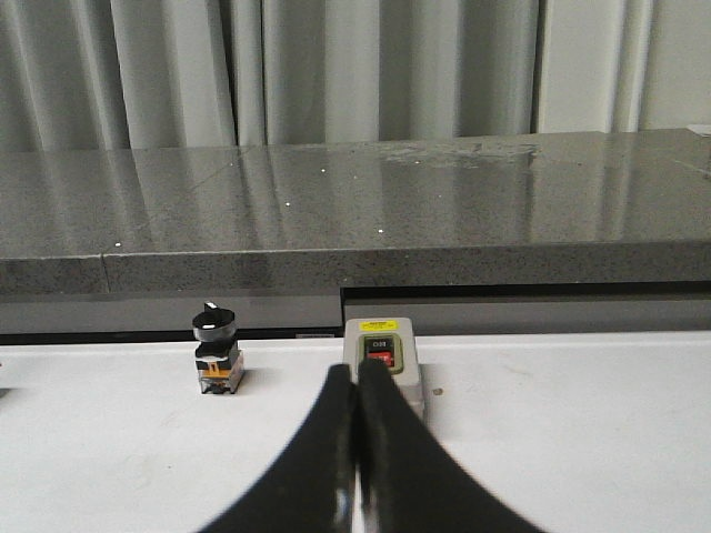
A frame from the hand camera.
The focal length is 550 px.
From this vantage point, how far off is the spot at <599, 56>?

roughly 1.016 m

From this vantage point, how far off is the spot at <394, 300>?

roughly 0.539 m

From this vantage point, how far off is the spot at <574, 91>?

roughly 1.047 m

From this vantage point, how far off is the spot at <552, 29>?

roughly 1.008 m

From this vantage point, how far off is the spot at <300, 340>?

roughly 0.549 m

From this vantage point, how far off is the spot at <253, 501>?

roughly 0.067 m

